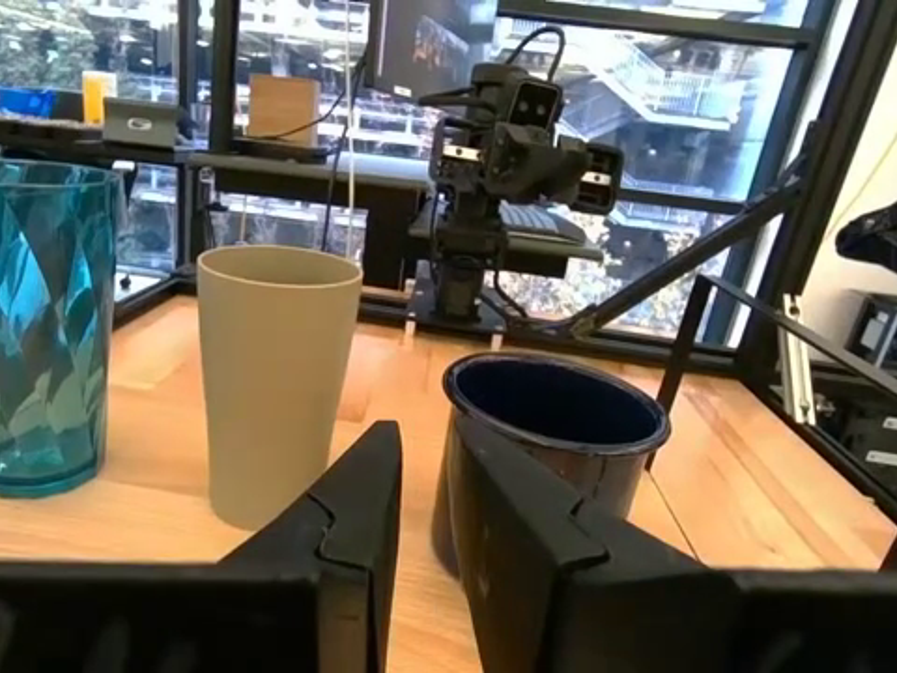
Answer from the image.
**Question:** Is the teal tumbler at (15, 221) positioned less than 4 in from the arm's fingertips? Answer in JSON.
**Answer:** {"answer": false}

